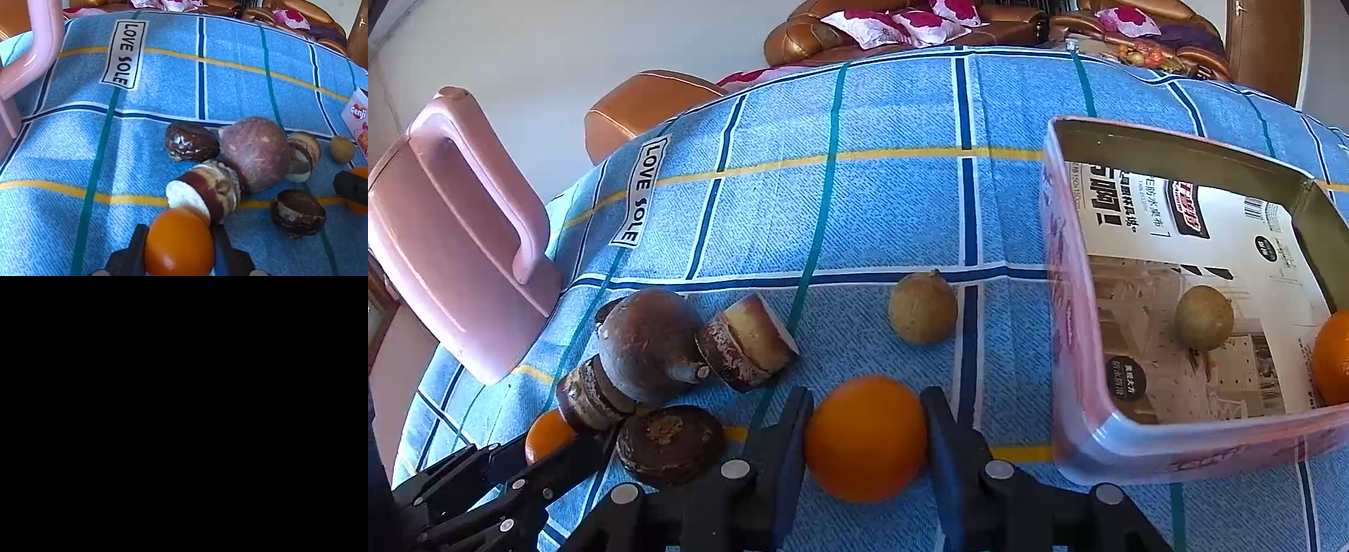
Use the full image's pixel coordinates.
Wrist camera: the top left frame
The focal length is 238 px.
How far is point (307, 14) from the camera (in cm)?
258.9
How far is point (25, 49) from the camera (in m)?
0.209
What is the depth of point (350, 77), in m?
0.261
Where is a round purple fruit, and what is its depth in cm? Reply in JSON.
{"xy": [254, 153], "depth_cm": 12.8}
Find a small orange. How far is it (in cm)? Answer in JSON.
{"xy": [179, 249], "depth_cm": 9.3}
